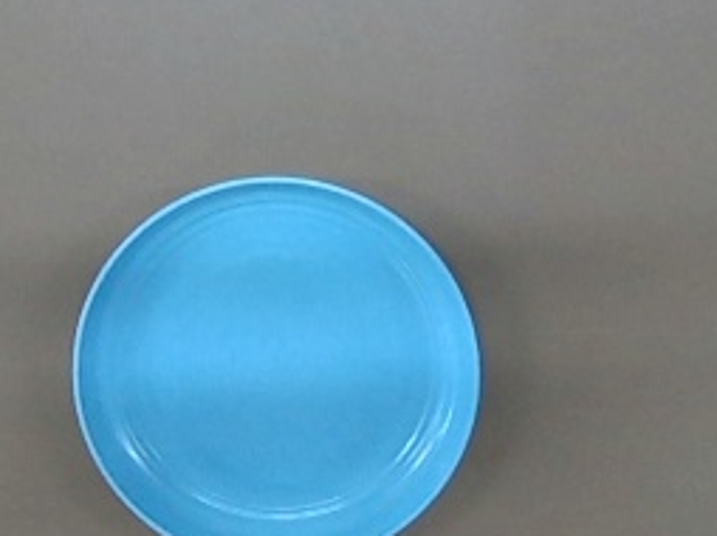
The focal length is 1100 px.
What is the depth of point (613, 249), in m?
0.543
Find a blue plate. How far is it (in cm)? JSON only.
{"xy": [278, 373], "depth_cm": 55.0}
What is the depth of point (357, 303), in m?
0.543
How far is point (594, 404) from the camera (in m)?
0.553
